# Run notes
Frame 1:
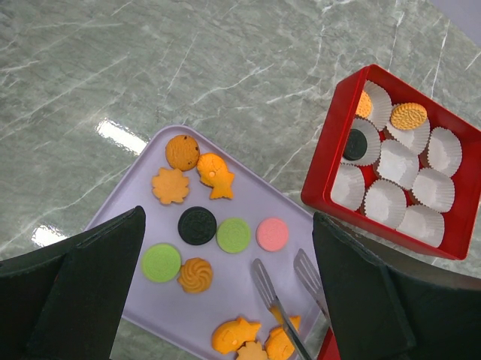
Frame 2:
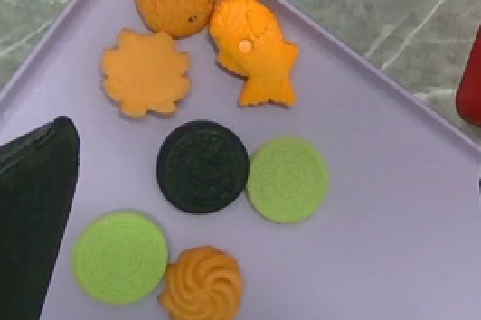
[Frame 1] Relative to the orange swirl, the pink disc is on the right in the image.
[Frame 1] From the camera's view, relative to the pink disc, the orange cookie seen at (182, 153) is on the left.
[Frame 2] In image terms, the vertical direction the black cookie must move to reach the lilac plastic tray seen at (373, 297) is down.
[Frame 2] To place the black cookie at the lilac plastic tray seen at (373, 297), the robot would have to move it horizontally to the right in the image.
